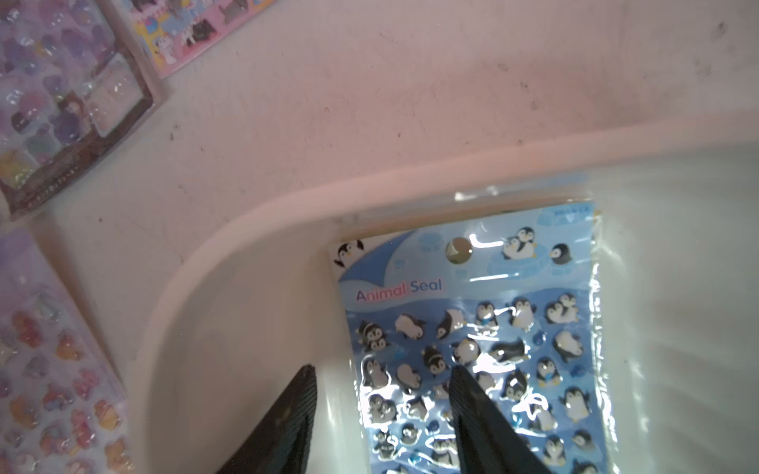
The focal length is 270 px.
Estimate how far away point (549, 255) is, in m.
0.10
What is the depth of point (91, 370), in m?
0.13
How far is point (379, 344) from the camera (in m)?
0.11
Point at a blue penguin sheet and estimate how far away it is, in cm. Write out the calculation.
Location: (472, 293)
Edge pixels: (353, 350), (591, 337)
Span in pixels = sqrt((591 - 353)^2 + (350 - 337)^2) = 238 px
Real span: about 9.5 cm
Distance = focal length * real span / span in pixels = 270 * 9.5 / 238 = 10.8 cm
